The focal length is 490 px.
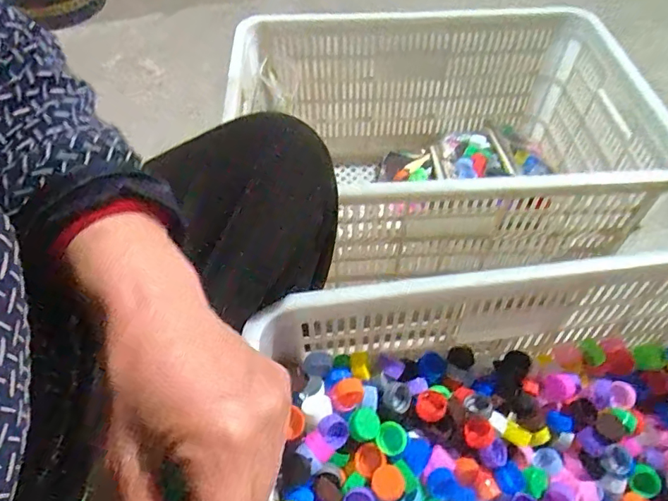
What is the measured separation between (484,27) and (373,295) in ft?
1.84

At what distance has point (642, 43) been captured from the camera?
4.312 ft

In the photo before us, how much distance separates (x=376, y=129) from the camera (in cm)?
98.5

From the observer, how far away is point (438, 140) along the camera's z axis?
95.0cm

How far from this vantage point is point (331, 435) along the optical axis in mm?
514

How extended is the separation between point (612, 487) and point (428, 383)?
9.69 inches

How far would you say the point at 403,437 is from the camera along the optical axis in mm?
536

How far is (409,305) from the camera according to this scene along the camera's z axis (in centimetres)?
51.6

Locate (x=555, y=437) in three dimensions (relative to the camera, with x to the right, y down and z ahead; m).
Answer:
(0.263, 0.222, 0.582)

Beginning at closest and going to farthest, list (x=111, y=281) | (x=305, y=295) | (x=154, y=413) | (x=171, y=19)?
1. (x=154, y=413)
2. (x=111, y=281)
3. (x=305, y=295)
4. (x=171, y=19)

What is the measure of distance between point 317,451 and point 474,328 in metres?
0.22

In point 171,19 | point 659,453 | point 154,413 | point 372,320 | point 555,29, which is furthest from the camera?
point 171,19

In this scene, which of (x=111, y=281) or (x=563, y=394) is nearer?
(x=111, y=281)

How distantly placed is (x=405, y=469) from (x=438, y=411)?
0.07 meters

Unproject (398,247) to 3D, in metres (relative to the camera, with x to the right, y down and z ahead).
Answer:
(0.094, -0.005, 0.708)

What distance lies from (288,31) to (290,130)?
456 millimetres

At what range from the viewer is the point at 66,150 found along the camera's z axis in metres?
0.26

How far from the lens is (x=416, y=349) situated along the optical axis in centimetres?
58.6

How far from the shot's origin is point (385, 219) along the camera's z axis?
646 millimetres

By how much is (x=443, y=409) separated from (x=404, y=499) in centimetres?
10.0

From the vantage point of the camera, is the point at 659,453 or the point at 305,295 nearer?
the point at 305,295

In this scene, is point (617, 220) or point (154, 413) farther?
point (617, 220)

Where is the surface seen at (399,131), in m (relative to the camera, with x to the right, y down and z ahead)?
(0.136, -0.247, 0.997)
